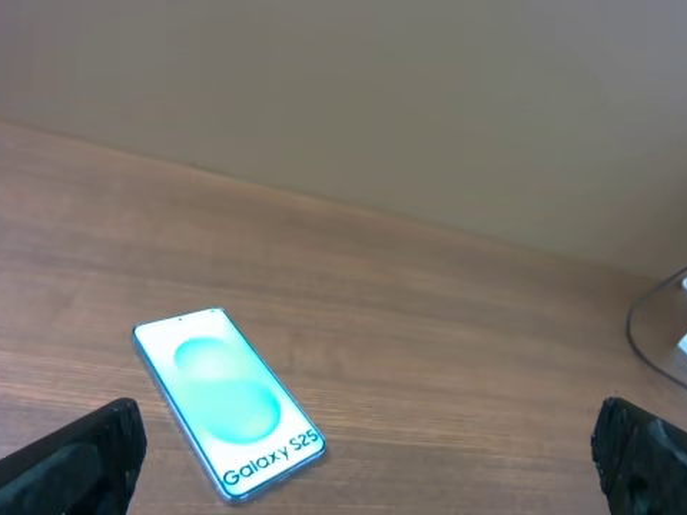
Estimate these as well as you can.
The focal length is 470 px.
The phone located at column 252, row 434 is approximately 6.8 centimetres in width.
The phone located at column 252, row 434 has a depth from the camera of 27.9 centimetres.
